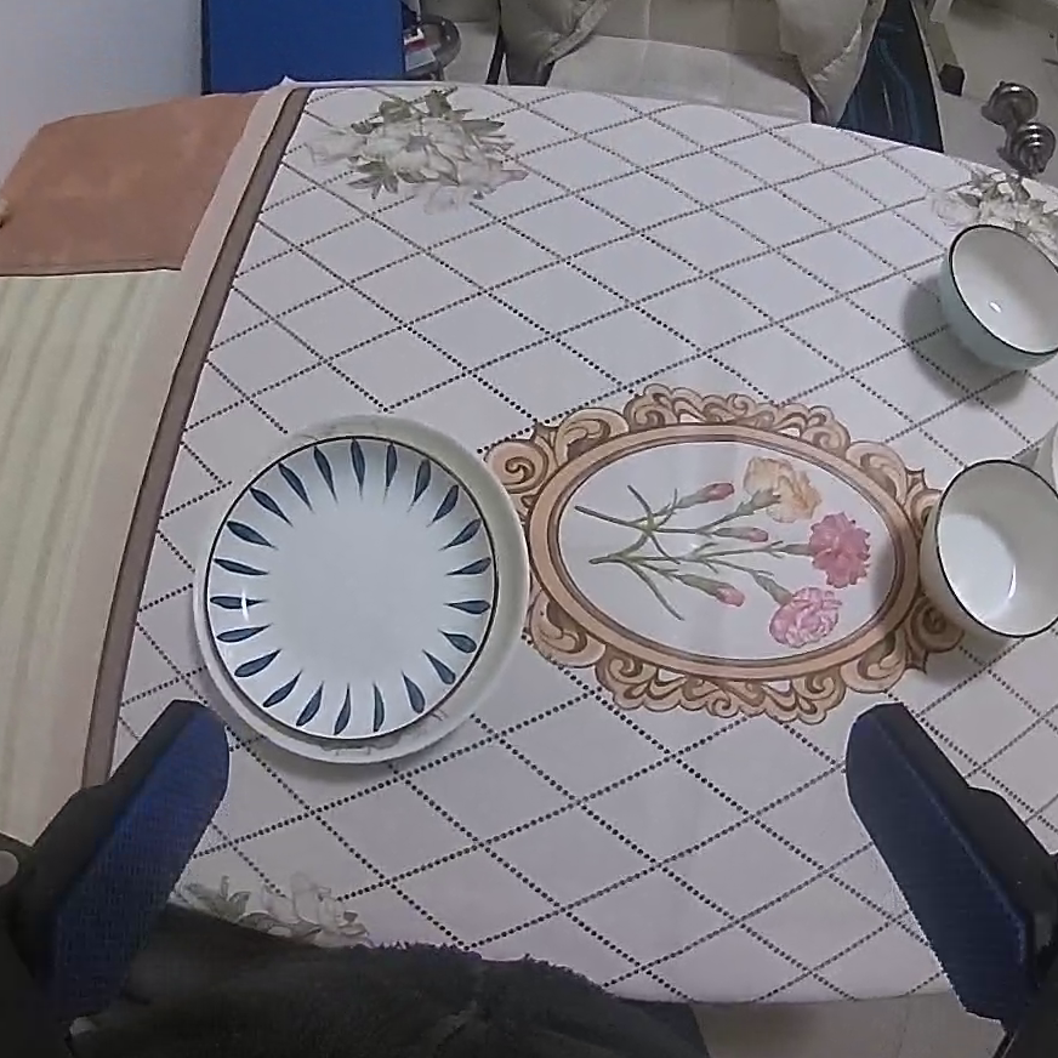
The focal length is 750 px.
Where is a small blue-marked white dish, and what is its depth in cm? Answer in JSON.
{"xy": [360, 592], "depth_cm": 39.7}
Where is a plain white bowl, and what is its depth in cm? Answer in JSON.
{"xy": [1001, 291], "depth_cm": 44.4}
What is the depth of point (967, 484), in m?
0.40
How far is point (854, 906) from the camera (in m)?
0.34
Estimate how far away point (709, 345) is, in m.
0.46
